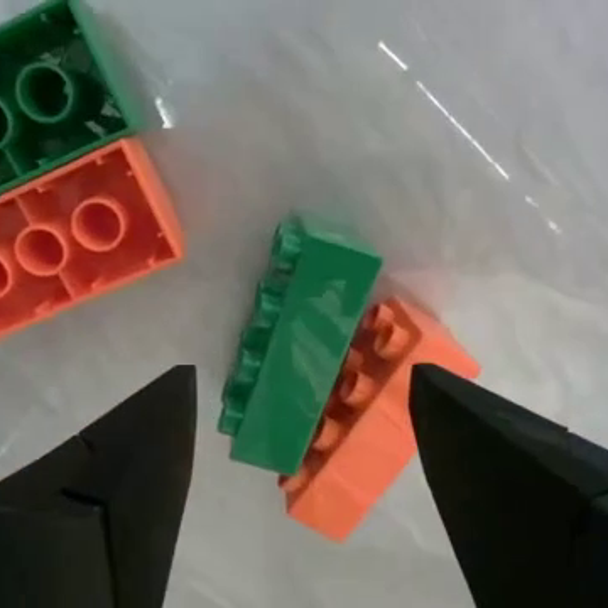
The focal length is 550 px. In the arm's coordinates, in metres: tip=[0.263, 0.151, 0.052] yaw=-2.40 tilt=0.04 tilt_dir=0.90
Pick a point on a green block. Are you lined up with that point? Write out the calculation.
Green block: at (294, 348)
Spot straight below the gripper: (313, 341)
Gap right in the image: about -0.005 m
Gap up in the image: about -0.002 m
Image right, in the arm's axes = (cos(yaw), sin(yaw)) = (cos(-2.40), sin(-2.40)) = (-0.737, -0.675)
Image up, in the arm's axes = (-sin(yaw), cos(yaw)) = (0.675, -0.737)
Move = gap right * image right + gap up * image up = -0.005 * (-0.737, -0.675) + (-0.002) * (0.675, -0.737) = (0.002, 0.005) m
New position = tip + move = (0.263, 0.151) + (0.002, 0.005) = (0.265, 0.156) m
Distance to move = sqrt(0.002^2 + 0.005^2) = 0.005 m
Lined up (within 0.02 m)? 0.005 < 0.02, so yes
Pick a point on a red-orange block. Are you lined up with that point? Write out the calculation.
Red-orange block: at (379, 423)
Spot straight below the gripper: (313, 341)
Gap right in the image: about 0.017 m
Gap up in the image: about -0.024 m
Image right, in the arm's axes = (cos(yaw), sin(yaw)) = (cos(-2.40), sin(-2.40)) = (-0.737, -0.675)
Image up, in the arm's axes = (-sin(yaw), cos(yaw)) = (0.675, -0.737)
Move = gap right * image right + gap up * image up = 0.017 * (-0.737, -0.675) + (-0.024) * (0.675, -0.737) = (-0.029, 0.006) m
New position = tip + move = (0.263, 0.151) + (-0.029, 0.006) = (0.234, 0.157) m
Distance to move = sqrt((-0.029)^2 + 0.006^2) = 0.030 m
Lined up (within 0.02 m)? 0.030 >= 0.02, so no
